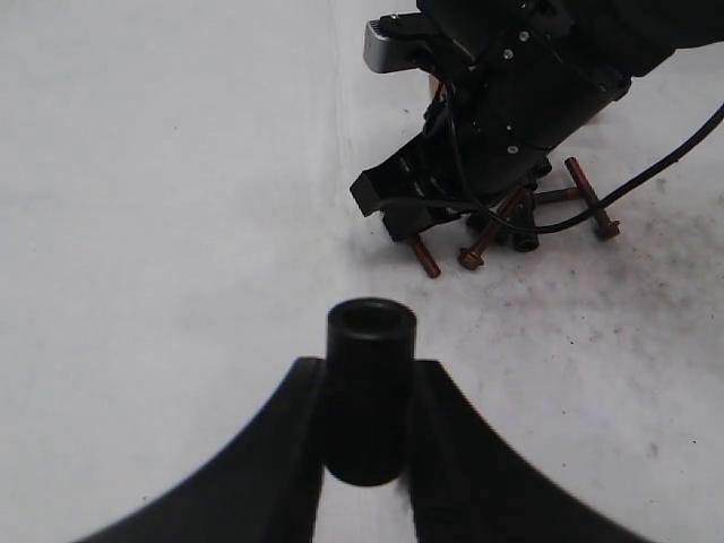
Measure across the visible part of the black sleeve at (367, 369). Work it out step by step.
Actual size ≈ 3.7 cm
Endpoints: (358, 485), (374, 298)
Size in the image = √((374 − 358)² + (485 − 298)²) = 188 px
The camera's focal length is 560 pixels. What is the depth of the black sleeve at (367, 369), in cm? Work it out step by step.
Distance = focal length × actual size / size in the image = 560 × 3.7 / 188 = 11.0 cm
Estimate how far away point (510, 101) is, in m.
0.283
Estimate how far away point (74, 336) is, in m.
0.331
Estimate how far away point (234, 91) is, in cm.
45.6
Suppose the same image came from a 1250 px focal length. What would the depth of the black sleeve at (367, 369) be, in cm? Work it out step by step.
Distance = focal length × actual size / size in the image = 1250 × 3.7 / 188 = 24.6 cm
